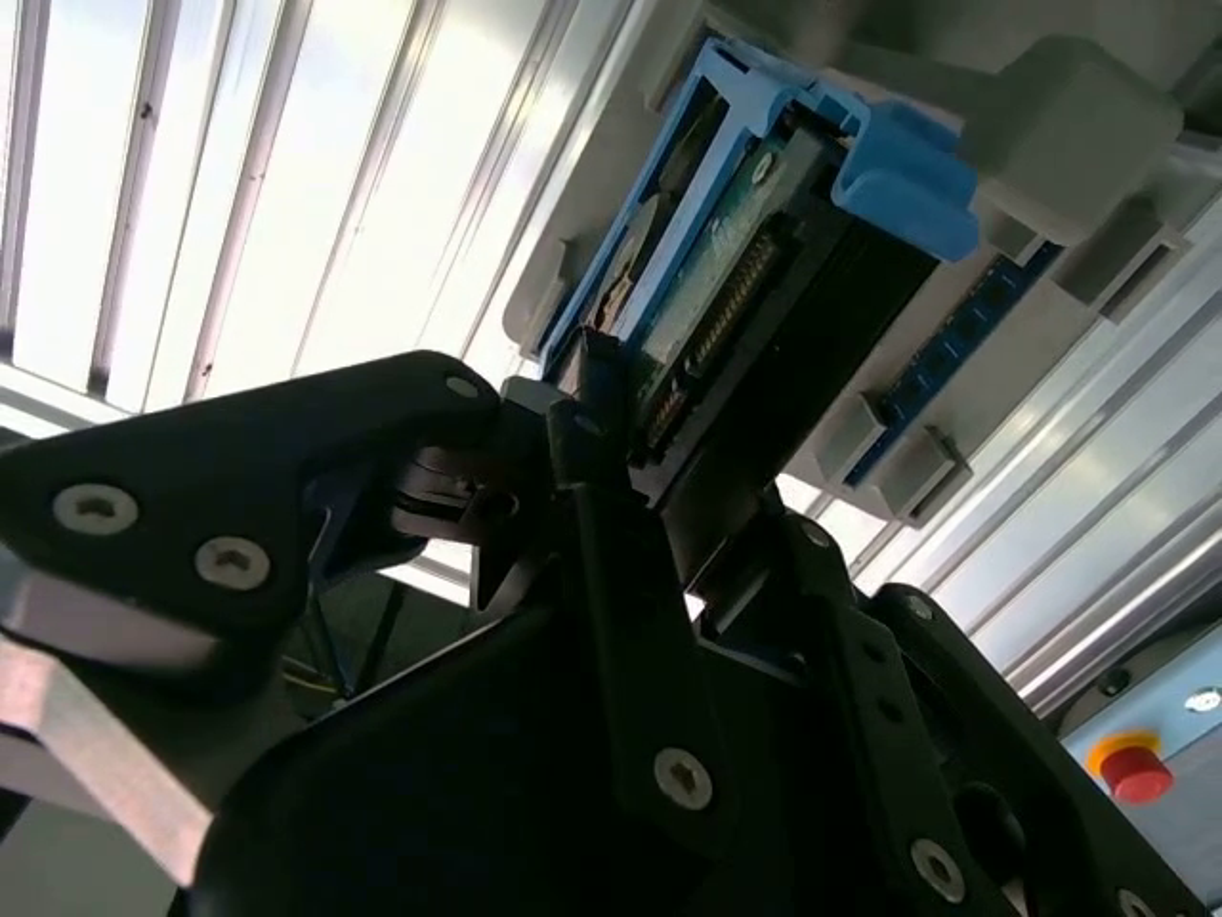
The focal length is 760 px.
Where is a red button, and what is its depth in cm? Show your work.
Pixel: (1138, 778)
Edge pixels: (1122, 749), (1152, 800)
Size in pixels = sqrt((1152 - 1122)^2 + (800 - 749)^2) = 59 px
True size ≈ 2.8 cm
Depth = focal length * true size / size in pixels = 760 * 2.8 / 59 = 36.1 cm
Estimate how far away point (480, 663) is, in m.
0.076
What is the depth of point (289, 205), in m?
0.293
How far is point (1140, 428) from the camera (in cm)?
33.6
